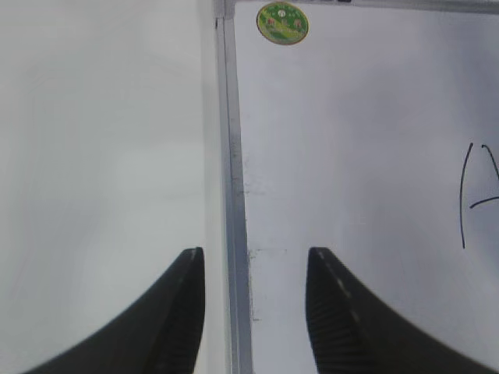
- side offset from the jaws to the green sticker: Right by 0.03 meters
- forward TCP travel left to the green sticker: 0.32 meters
- Tool tip up/down in camera frame to the green sticker: Up
